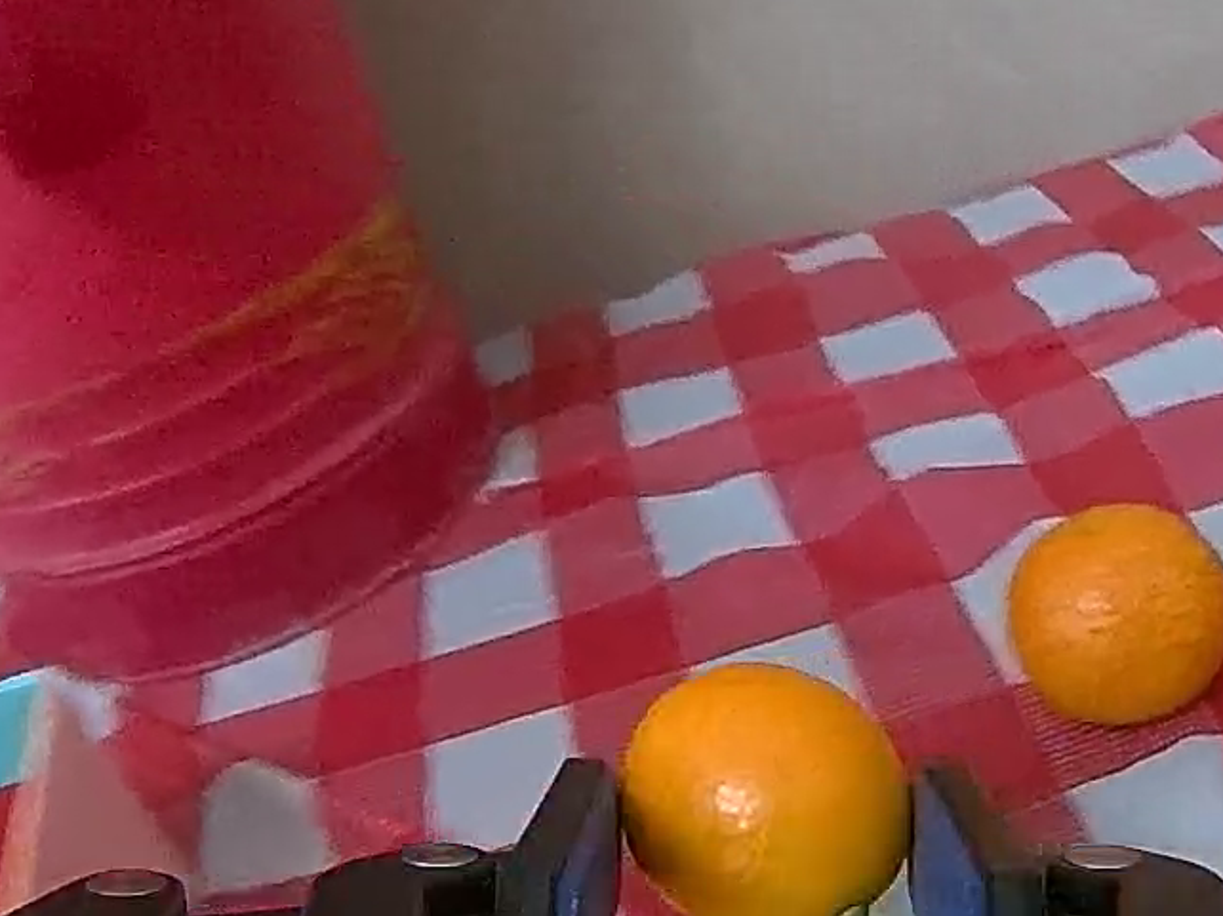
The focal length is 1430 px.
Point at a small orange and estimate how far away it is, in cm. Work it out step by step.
Position in the image: (1122, 595)
Endpoints: (1027, 677), (1214, 553)
Size in pixels = sqrt((1214 - 1027)**2 + (677 - 553)**2) = 224 px
Physical size ~ 3.9 cm
Depth = focal length * physical size / size in pixels = 1430 * 3.9 / 224 = 24.9 cm
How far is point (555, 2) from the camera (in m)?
0.420
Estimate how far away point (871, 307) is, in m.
0.395
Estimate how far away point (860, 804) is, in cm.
14.3
